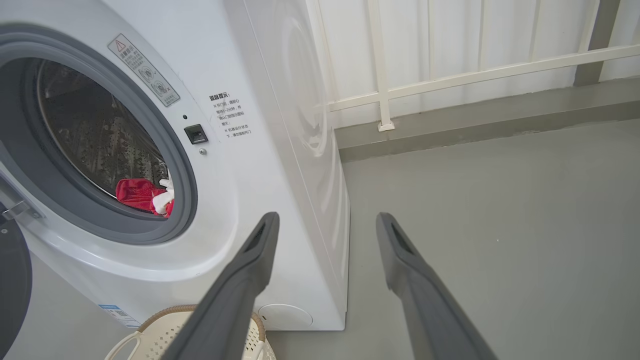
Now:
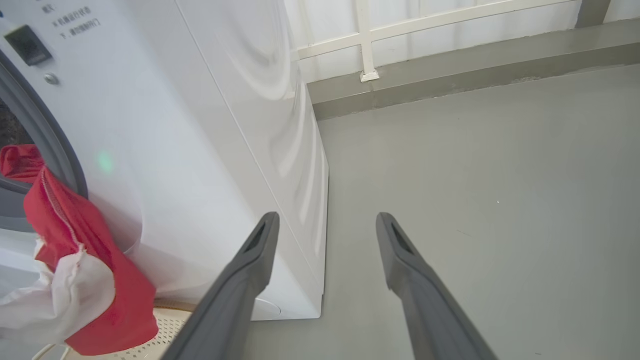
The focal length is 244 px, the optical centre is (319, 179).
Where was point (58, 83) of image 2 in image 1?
[206, 154]
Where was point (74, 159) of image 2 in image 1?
[195, 195]
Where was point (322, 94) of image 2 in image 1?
[346, 141]
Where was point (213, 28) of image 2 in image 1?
[293, 121]
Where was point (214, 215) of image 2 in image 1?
[282, 237]
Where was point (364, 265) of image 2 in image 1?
[382, 290]
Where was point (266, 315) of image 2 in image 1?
[300, 324]
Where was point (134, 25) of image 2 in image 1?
[268, 132]
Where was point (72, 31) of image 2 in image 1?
[234, 133]
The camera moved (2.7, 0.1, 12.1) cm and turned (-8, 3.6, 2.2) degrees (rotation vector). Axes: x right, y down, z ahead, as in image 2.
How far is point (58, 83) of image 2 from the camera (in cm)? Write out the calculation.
Match in image 1: (206, 154)
Lens distortion: too large to triangulate
Estimated depth ≈ 16.6 cm
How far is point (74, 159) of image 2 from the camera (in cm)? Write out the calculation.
Match in image 1: (195, 195)
Lens distortion: too large to triangulate
Estimated depth ≈ 21.7 cm
